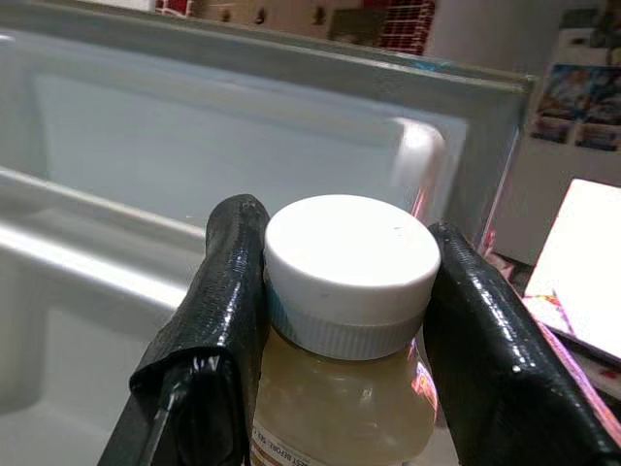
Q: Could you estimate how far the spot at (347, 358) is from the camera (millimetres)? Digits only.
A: 74
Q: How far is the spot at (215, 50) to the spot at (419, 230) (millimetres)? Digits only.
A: 250
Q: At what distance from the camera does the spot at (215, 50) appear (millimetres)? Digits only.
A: 277
